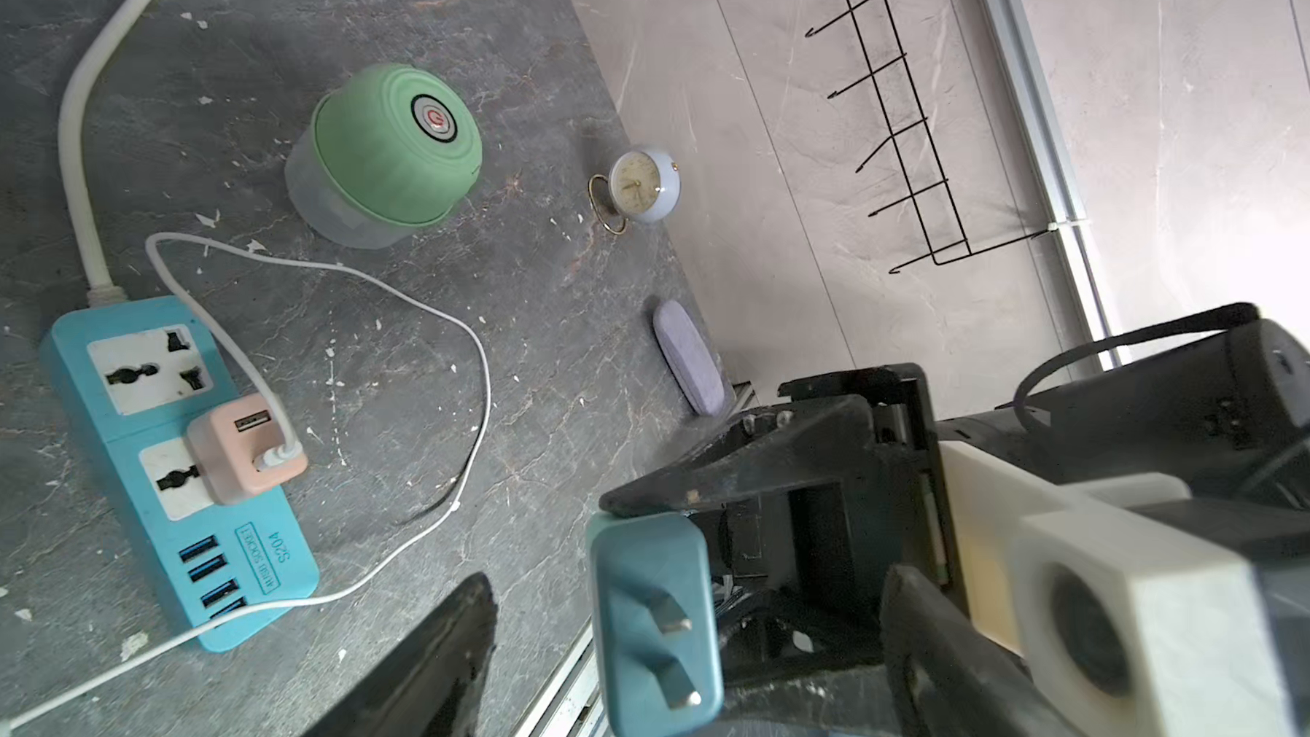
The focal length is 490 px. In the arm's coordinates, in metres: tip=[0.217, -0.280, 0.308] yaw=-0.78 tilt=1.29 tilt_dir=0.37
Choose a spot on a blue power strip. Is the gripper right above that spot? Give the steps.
Blue power strip: at (182, 474)
Where the gripper would land: (223, 650)
Gap right in the picture ≈ -0.045 m
Gap up in the picture ≈ 0.064 m
Picture right, in the arm's axes = (cos(yaw), sin(yaw)) = (cos(-0.78), sin(-0.78)) = (0.711, -0.703)
Picture up, in the arm's axes = (-sin(yaw), cos(yaw)) = (0.703, 0.711)
Move = gap right × picture right + gap up × picture up = -0.045 × (0.711, -0.703) + 0.064 × (0.703, 0.711) = (0.013, 0.077) m
Target = tip + move = (0.217, -0.280) + (0.013, 0.077) = (0.230, -0.203) m
Distance to move = √(0.013² + 0.077²) = 0.078 m
Lined up (within 0.02 m)? 0.078 ≥ 0.02, so no
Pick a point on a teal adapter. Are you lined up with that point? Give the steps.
Teal adapter: at (654, 628)
Where the gripper would land: (223, 650)
Gap right in the picture ≈ 0.020 m
Gap up in the picture ≈ -0.002 m
Picture right, in the arm's axes = (cos(yaw), sin(yaw)) = (cos(-0.78), sin(-0.78)) = (0.711, -0.703)
Picture up, in the arm's axes = (-sin(yaw), cos(yaw)) = (0.703, 0.711)
Move = gap right × picture right + gap up × picture up = 0.020 × (0.711, -0.703) + (-0.002) × (0.703, 0.711) = (0.013, -0.015) m
Target = tip + move = (0.217, -0.280) + (0.013, -0.015) = (0.230, -0.295) m
Distance to move = √(0.013² + (-0.015)²) = 0.01985 m
Lined up (within 0.02 m)? 0.01985 < 0.02, so yes
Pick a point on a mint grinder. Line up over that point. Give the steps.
Mint grinder: at (386, 150)
Where the gripper would land: (223, 650)
Gap right in the picture ≈ -0.045 m (as if seen from straight overhead; perspective puts the point's pixel right of the landing spot)
Gap up in the picture ≈ 0.224 m
Picture right, in the arm's axes = (cos(yaw), sin(yaw)) = (cos(-0.78), sin(-0.78)) = (0.711, -0.703)
Picture up, in the arm's axes = (-sin(yaw), cos(yaw)) = (0.703, 0.711)
Move = gap right × picture right + gap up × picture up = -0.045 × (0.711, -0.703) + 0.224 × (0.703, 0.711) = (0.125, 0.191) m
Target = tip + move = (0.217, -0.280) + (0.125, 0.191) = (0.342, -0.089) m
Distance to move = √(0.125² + 0.191²) = 0.228 m
Lined up before moving (within 0.02 m)? 0.228 ≥ 0.02, so no
